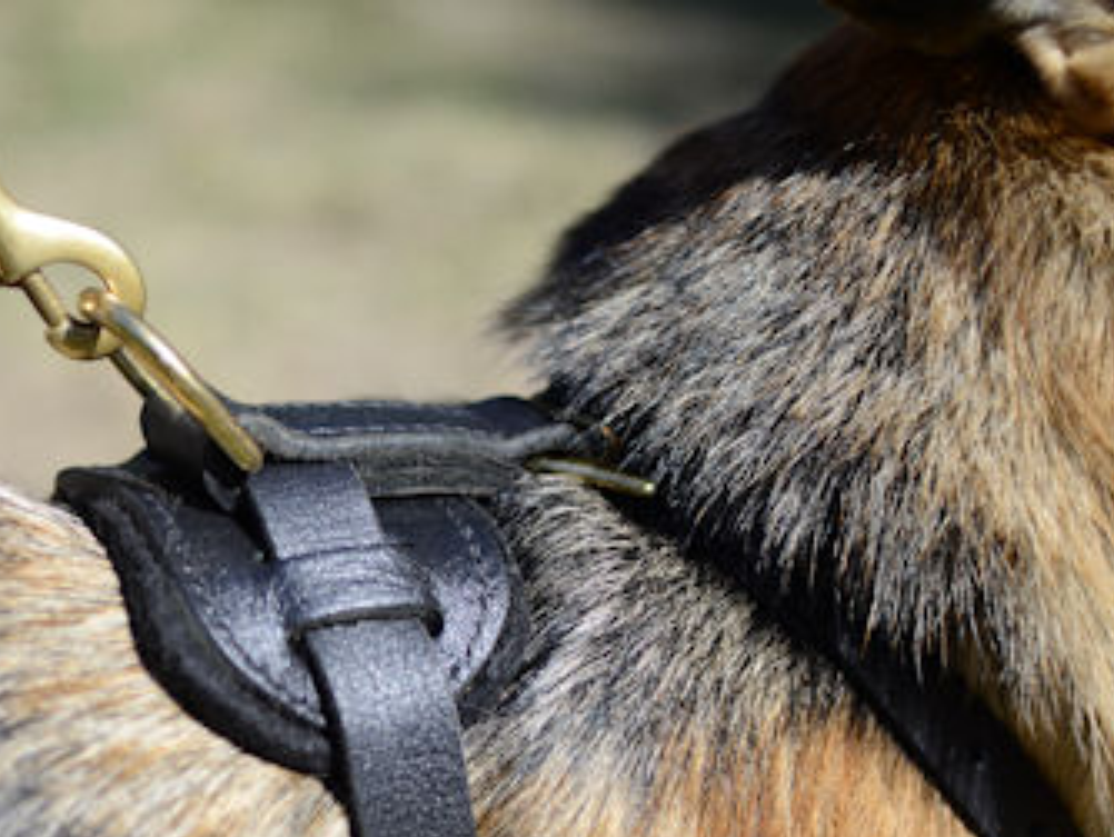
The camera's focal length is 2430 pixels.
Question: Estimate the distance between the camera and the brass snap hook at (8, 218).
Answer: It's roughly 0.424 metres from the lens.

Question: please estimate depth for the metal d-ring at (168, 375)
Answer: The metal d-ring at (168, 375) sits about 0.423 metres away.

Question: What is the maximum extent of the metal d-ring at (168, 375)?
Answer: Around 0.043 metres, longest side.

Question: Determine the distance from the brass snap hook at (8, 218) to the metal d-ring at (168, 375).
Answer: The distance is about 0.039 metres.

